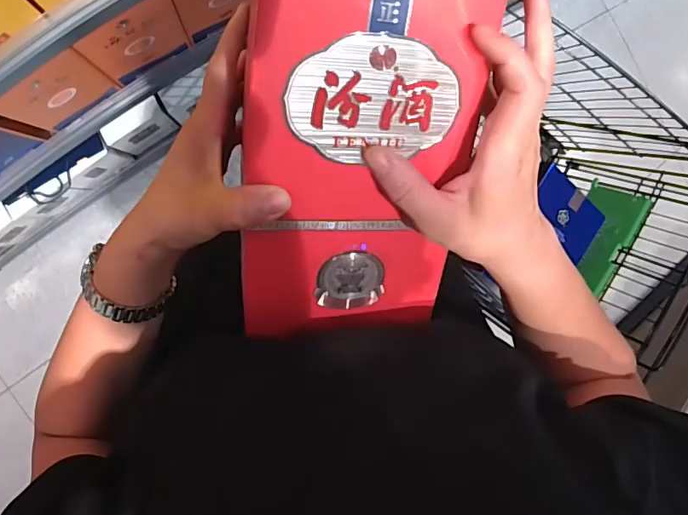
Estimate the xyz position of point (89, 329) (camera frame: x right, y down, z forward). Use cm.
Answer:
(-17.9, 5.5, 33.7)

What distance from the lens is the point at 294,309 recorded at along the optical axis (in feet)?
1.126

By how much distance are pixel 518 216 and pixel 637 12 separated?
5.740 ft

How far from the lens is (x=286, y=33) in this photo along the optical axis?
0.238 m

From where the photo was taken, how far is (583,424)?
0.873 feet

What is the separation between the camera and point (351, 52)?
25.0 cm

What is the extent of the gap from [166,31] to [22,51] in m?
0.268

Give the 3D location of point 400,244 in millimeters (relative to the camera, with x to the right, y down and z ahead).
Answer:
(36, -8, 330)

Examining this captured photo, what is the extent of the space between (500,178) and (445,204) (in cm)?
3.4

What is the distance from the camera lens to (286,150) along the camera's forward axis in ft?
0.904

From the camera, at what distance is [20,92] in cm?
55.3

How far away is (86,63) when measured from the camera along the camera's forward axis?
0.626 meters

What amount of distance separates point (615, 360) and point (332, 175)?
0.277 meters

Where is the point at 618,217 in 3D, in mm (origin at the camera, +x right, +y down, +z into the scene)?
(517, -67, 897)

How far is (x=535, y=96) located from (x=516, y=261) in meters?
0.107

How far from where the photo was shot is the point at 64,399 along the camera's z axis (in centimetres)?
34.3

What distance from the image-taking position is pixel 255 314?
1.138 ft
